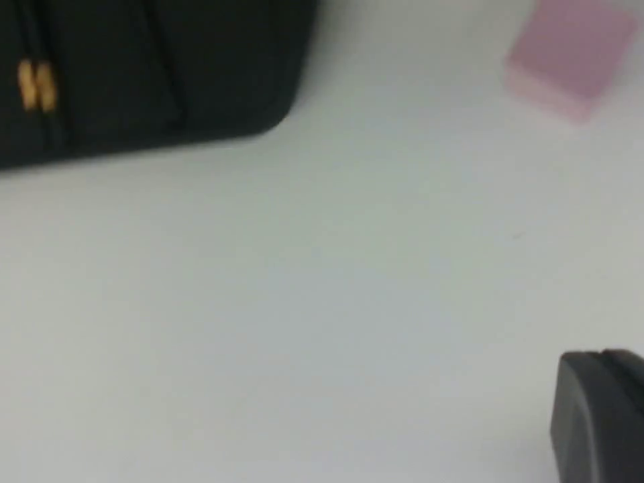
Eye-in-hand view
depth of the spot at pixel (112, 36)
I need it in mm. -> 289 mm.
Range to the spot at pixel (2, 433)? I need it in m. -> 0.296 m.
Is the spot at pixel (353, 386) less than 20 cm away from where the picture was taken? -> No.
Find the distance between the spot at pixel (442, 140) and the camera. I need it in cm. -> 25.4 cm.
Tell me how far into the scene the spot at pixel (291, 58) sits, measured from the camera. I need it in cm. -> 27.2 cm.
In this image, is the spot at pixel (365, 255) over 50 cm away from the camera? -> No.
